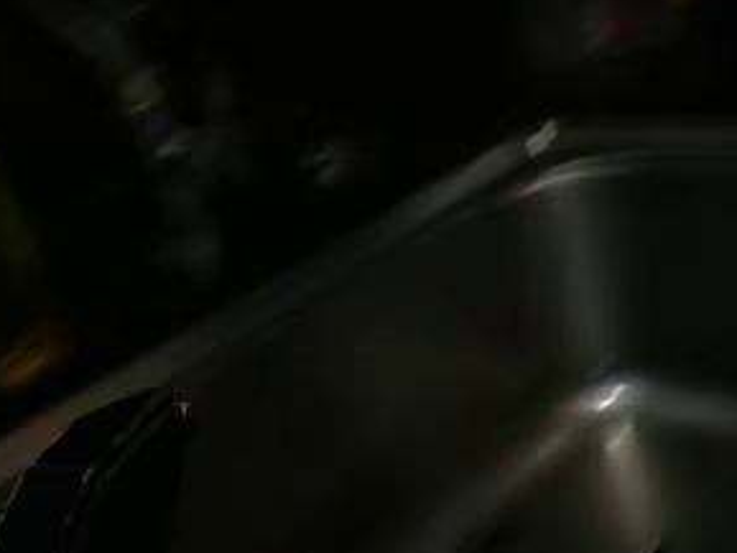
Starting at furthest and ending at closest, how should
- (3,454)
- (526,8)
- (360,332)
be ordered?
1. (526,8)
2. (360,332)
3. (3,454)

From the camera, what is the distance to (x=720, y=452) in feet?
2.06

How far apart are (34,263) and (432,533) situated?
11.03 inches

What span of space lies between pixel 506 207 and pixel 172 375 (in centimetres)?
24.0

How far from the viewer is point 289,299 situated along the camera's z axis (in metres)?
0.59

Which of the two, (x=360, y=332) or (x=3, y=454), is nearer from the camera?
(x=3, y=454)

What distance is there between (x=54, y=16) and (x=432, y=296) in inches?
10.25

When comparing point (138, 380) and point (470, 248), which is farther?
point (470, 248)

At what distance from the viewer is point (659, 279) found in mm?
649

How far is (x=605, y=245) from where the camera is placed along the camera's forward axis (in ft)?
2.15

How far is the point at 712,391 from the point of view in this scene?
25.39 inches

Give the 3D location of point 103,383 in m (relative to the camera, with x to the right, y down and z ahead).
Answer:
(-0.132, 0.053, 0.526)

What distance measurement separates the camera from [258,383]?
56.2 cm

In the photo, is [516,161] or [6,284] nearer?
[6,284]

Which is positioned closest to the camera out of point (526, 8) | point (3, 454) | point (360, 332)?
point (3, 454)

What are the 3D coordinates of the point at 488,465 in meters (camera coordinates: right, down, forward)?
(0.076, 0.119, 0.657)

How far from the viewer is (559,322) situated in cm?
67.4

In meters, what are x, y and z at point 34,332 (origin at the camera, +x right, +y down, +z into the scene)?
(-0.163, 0.028, 0.520)

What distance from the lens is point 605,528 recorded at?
615 mm

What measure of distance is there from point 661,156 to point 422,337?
0.18 metres

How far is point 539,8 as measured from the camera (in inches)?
30.39

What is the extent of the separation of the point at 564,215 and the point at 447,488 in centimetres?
18.7

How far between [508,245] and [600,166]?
7.7 cm
